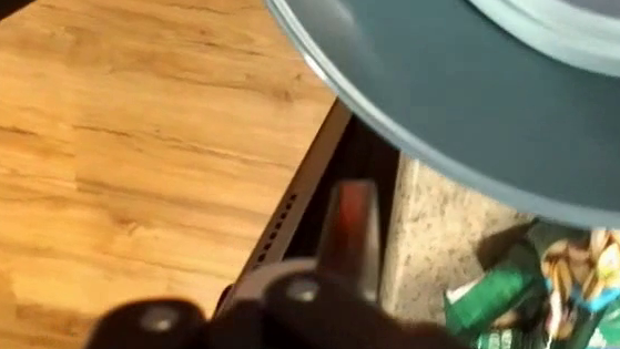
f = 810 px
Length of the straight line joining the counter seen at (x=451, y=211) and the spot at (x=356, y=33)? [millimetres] approximately 185 mm
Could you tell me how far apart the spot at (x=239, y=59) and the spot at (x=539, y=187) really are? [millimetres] approximately 1179 mm
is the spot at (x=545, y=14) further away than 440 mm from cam no
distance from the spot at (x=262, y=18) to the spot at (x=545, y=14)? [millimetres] approximately 1087 mm
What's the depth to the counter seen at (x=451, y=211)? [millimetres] approximately 446 mm
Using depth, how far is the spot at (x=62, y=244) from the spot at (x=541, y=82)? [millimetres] approximately 1553 mm
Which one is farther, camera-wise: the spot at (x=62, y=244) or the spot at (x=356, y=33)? the spot at (x=62, y=244)
